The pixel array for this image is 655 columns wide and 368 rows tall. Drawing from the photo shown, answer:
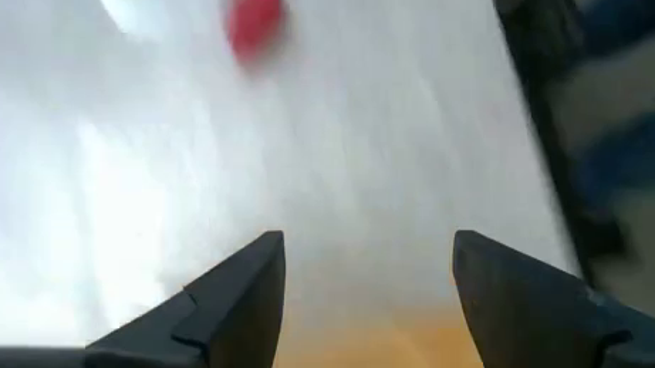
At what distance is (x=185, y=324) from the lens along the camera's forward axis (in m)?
0.065

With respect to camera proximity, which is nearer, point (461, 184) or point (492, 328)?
point (492, 328)

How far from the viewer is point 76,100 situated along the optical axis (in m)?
0.204

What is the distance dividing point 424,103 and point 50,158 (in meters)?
0.176

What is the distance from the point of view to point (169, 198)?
0.205 meters

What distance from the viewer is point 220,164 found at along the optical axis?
21.2cm

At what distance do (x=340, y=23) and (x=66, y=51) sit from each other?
129mm

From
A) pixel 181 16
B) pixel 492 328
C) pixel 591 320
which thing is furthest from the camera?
pixel 181 16

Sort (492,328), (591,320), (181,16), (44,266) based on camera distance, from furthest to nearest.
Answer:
(181,16), (44,266), (492,328), (591,320)

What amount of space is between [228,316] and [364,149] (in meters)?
0.164

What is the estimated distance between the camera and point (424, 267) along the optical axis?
0.221m

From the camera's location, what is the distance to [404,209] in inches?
8.81

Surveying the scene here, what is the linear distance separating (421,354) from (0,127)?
0.212 meters

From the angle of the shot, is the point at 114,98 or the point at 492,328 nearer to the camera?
the point at 492,328

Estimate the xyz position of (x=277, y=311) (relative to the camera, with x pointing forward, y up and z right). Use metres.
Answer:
(0.094, -0.026, -0.010)

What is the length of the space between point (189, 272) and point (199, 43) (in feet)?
0.351

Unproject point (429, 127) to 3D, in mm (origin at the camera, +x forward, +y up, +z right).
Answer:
(232, 29, 52)

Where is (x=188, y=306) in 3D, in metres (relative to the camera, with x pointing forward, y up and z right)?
(0.071, -0.019, -0.022)

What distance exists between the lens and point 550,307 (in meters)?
0.069

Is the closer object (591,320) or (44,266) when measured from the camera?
(591,320)

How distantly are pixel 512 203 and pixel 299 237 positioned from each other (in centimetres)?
11.0

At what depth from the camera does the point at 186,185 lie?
0.680 feet

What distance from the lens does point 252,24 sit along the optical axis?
20.8cm
